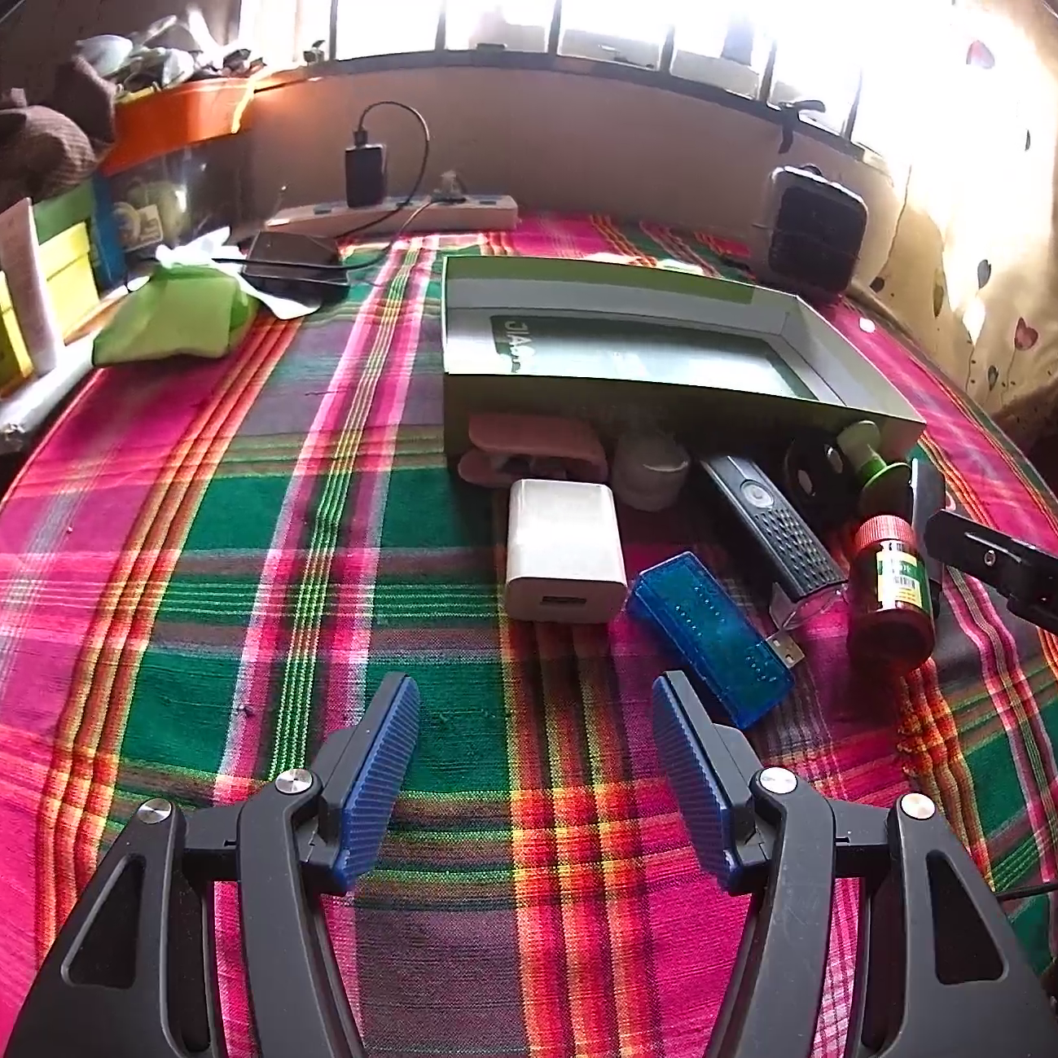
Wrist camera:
- What would you say the width of the white charger near (564, 548) is in meters?
- About 0.032 meters, judging by the image.
- Which is the more distant of the red-capped bottle near (890, 590) and the green cloth near (177, 312)?
- That would be the green cloth.
- Which is further off, the green open box near (657, 359) or the black remote near (770, 529)?
- The more distant is the green open box.
- Give me the depth of the white charger near (564, 548). Use meters.
- I'd estimate 0.137 meters.
